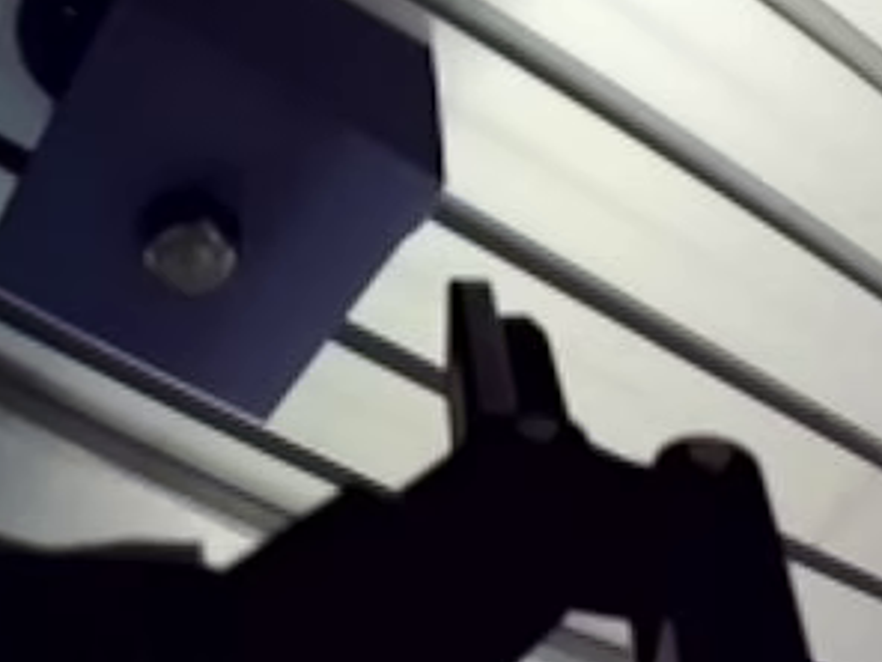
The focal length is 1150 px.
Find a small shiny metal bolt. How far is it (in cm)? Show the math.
Pixel: (189, 251)
Endpoints: (165, 229), (220, 284)
Apparent size = √((220 - 165)² + (284 - 229)²) = 78 px
Actual size ≈ 1.6 cm
Distance from the camera = focal length × actual size / apparent size = 1150 × 1.6 / 78 = 23.6 cm
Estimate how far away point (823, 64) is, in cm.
28.8
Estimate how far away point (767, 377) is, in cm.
34.7
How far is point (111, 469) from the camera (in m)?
0.35
